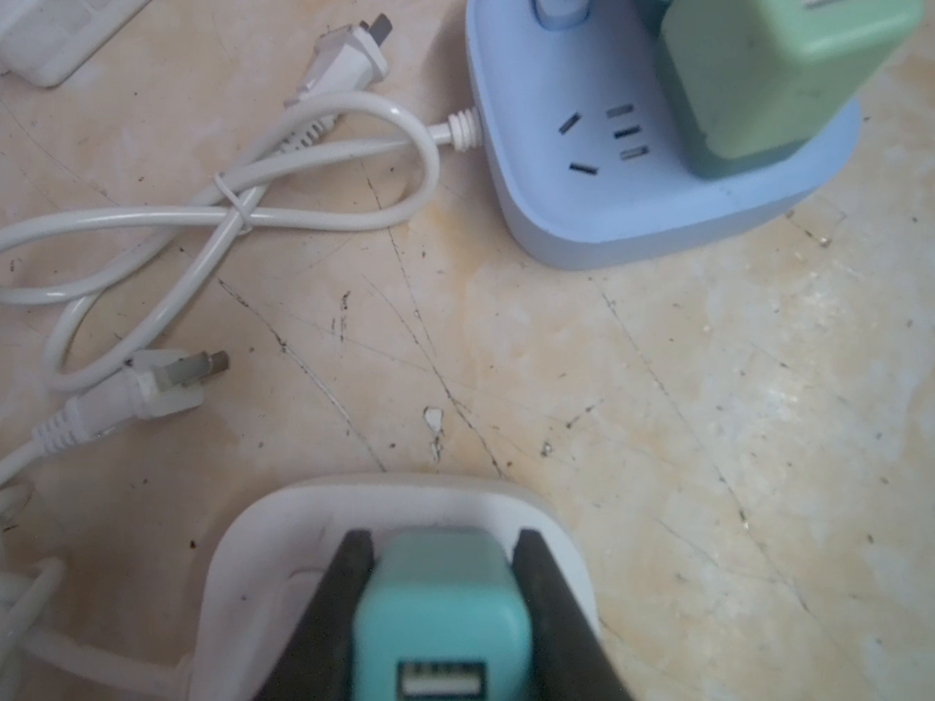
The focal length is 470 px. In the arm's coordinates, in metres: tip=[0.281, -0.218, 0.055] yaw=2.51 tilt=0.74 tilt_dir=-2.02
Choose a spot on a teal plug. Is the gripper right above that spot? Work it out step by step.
Teal plug: at (441, 610)
Where the gripper would land: (440, 557)
Gap right in the image: about 0.006 m
Gap up in the image: about 0.001 m
Image right, in the arm's axes = (cos(yaw), sin(yaw)) = (cos(2.51), sin(2.51)) = (-0.807, 0.590)
Image up, in the arm's axes = (-sin(yaw), cos(yaw)) = (-0.590, -0.807)
Move = gap right * image right + gap up * image up = 0.006 * (-0.807, 0.590) + 0.001 * (-0.590, -0.807) = (-0.005, 0.003) m
Target = tip + move = (0.281, -0.218) + (-0.005, 0.003) = (0.276, -0.215) m
Length of the move = sqrt((-0.005)^2 + 0.003^2) = 0.006 m
Lined up (within 0.02 m)? 0.006 < 0.02, so yes
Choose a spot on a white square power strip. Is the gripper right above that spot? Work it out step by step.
White square power strip: at (272, 530)
Where the gripper would land: (440, 557)
Gap right in the image: about -0.046 m
Gap up in the image: about 0.000 m
Image right, in the arm's axes = (cos(yaw), sin(yaw)) = (cos(2.51), sin(2.51)) = (-0.807, 0.590)
Image up, in the arm's axes = (-sin(yaw), cos(yaw)) = (-0.590, -0.807)
Move = gap right * image right + gap up * image up = -0.046 * (-0.807, 0.590) + 0.000 * (-0.590, -0.807) = (0.037, -0.027) m
Target = tip + move = (0.281, -0.218) + (0.037, -0.027) = (0.318, -0.245) m
Length of the move = sqrt(0.037^2 + (-0.027)^2) = 0.046 m
Lined up (within 0.02 m)? 0.046 >= 0.02, so no
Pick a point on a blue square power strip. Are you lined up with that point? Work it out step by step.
Blue square power strip: at (560, 182)
Where the gripper would land: (440, 557)
Gap right in the image: about 0.031 m
Gap up in the image: about 0.085 m
Image right, in the arm's axes = (cos(yaw), sin(yaw)) = (cos(2.51), sin(2.51)) = (-0.807, 0.590)
Image up, in the arm's axes = (-sin(yaw), cos(yaw)) = (-0.590, -0.807)
Move = gap right * image right + gap up * image up = 0.031 * (-0.807, 0.590) + 0.085 * (-0.590, -0.807) = (-0.075, -0.050) m
Target = tip + move = (0.281, -0.218) + (-0.075, -0.050) = (0.206, -0.268) m
Length of the move = sqrt((-0.075)^2 + (-0.050)^2) = 0.090 m
Lined up (within 0.02 m)? 0.090 >= 0.02, so no
